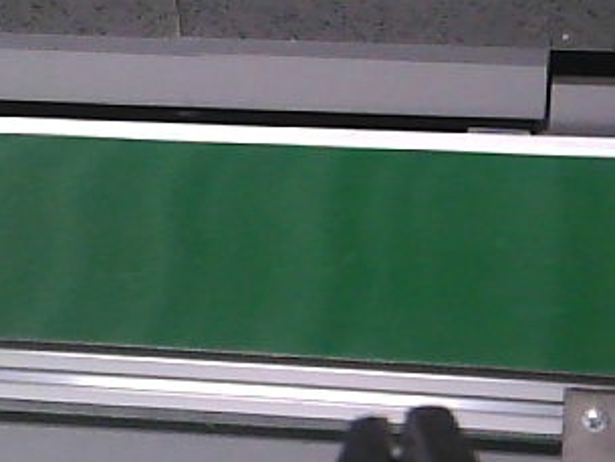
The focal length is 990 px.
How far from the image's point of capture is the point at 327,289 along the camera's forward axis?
335mm

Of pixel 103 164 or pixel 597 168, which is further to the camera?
pixel 103 164

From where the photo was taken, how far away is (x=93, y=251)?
365mm

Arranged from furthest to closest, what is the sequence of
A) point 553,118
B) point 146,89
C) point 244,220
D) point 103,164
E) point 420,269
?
point 146,89
point 553,118
point 103,164
point 244,220
point 420,269

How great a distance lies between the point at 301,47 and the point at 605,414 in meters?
0.36

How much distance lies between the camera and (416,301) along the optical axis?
1.069 ft

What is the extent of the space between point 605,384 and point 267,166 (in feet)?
0.59

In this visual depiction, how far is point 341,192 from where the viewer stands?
39.3 centimetres

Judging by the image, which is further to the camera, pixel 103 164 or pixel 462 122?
pixel 462 122

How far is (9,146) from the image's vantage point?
0.45 metres

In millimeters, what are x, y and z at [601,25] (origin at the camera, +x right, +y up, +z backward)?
(165, 115, -545)

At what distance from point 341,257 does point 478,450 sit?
82mm

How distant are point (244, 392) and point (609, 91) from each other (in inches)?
14.33

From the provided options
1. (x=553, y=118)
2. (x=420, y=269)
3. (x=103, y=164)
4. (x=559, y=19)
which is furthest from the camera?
(x=553, y=118)

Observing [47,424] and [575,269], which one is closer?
[575,269]

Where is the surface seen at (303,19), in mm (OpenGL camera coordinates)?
(-2, 123, -579)

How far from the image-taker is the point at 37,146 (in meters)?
0.44

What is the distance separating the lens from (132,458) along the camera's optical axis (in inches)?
14.72

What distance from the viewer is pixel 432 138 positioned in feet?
1.98

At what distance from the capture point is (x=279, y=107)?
627 mm

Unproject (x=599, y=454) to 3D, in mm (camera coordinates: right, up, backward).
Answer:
(88, -67, -294)

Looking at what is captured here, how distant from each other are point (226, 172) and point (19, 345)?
124mm

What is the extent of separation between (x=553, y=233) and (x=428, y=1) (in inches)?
9.52
